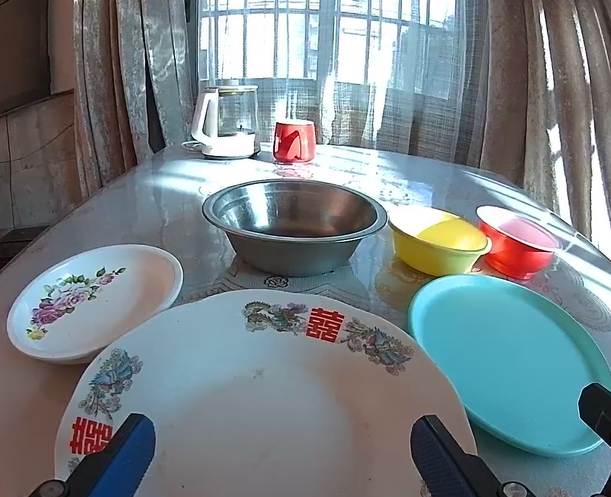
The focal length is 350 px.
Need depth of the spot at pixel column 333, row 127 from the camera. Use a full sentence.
The z-distance from the camera to the spot at pixel column 333, row 127 is 118.7 cm.
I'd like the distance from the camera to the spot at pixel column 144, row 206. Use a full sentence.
The camera is separated from the spot at pixel column 144, row 206 by 48.5 cm.
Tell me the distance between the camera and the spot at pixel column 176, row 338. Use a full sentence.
The spot at pixel column 176, row 338 lies at roughly 19.0 cm from the camera.
